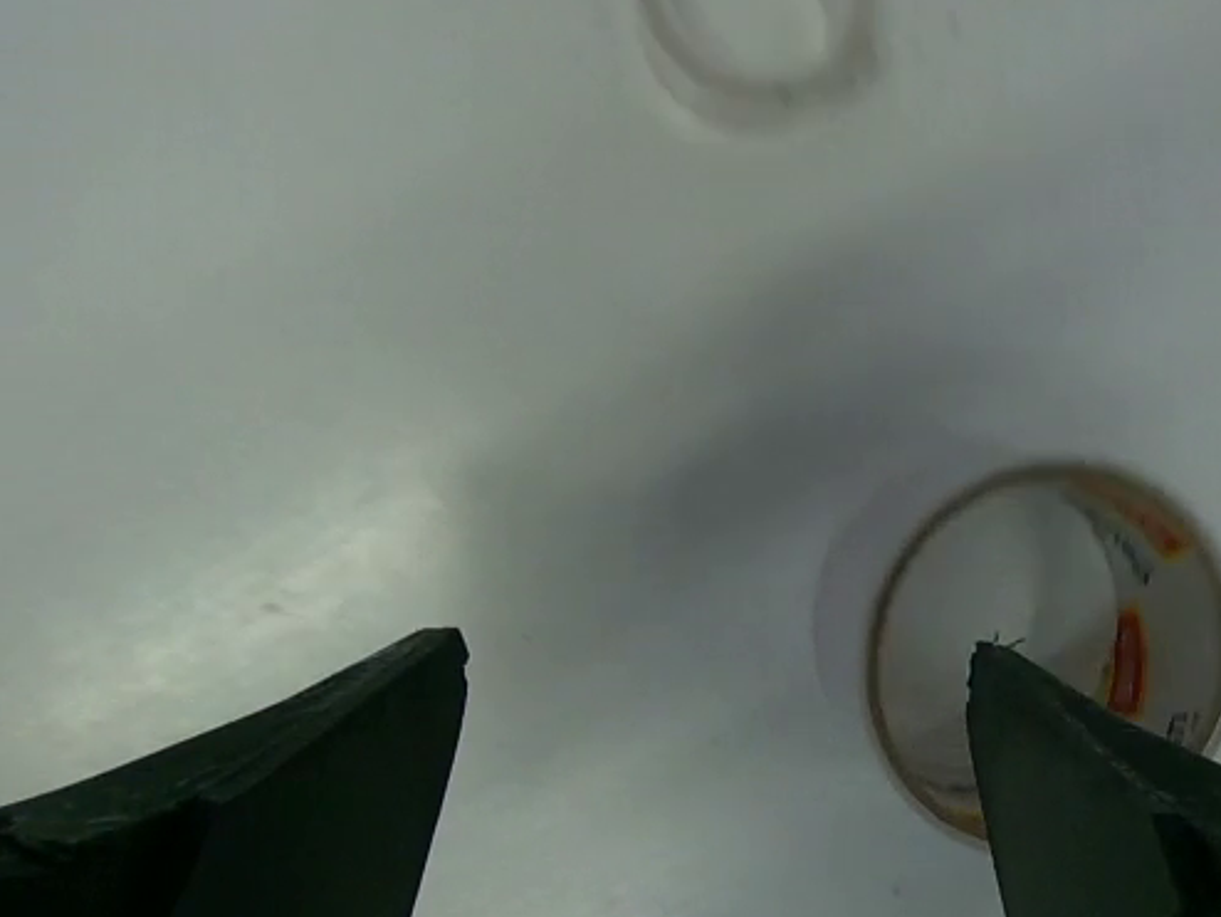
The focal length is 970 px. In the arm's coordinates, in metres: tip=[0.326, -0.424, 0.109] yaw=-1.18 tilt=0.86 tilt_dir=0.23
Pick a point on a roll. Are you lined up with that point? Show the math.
Roll: pixel (1054, 643)
Where the gripper would land if lowered vertically: (659, 606)
Gap right in the picture ≈ 0.103 m
Gap up in the picture ≈ -0.011 m
Picture right, in the arm's axes = (cos(yaw), sin(yaw)) = (cos(-1.18), sin(-1.18)) = (0.381, -0.925)
Picture up, in the arm's axes = (-sin(yaw), cos(yaw)) = (0.925, 0.381)
Move = gap right * picture right + gap up * picture up = 0.103 * (0.381, -0.925) + (-0.011) * (0.925, 0.381) = (0.029, -0.099) m
Goal = tip + move = (0.326, -0.424) + (0.029, -0.099) = (0.355, -0.523) m
Length of the move = sqrt(0.029^2 + (-0.099)^2) = 0.103 m
Lined up (within 0.02 m)? 0.103 >= 0.02, so no
